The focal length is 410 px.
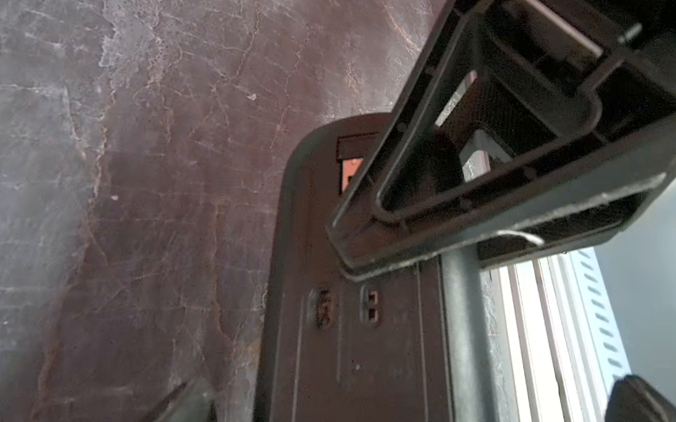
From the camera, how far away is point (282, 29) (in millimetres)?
302

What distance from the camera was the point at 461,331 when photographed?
0.09 meters

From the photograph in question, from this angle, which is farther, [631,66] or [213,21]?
[213,21]

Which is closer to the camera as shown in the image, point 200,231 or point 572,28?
point 572,28

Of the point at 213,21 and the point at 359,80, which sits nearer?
the point at 213,21

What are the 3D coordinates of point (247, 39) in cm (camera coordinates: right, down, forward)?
(-5.8, -10.7, 28.0)

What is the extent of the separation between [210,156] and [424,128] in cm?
15.1

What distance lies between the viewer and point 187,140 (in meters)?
0.23

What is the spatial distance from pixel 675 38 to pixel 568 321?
272 millimetres

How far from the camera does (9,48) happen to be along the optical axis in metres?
0.21

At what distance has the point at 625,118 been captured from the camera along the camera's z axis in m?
0.07

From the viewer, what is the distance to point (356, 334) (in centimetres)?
10.0

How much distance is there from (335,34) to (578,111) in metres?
0.28

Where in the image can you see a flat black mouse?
(366, 405)

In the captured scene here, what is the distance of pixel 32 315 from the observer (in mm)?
169

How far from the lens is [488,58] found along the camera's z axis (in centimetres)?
10.0

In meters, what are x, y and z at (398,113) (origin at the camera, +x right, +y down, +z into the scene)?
(0.016, -0.023, 0.102)

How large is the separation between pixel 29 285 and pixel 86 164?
0.05 metres
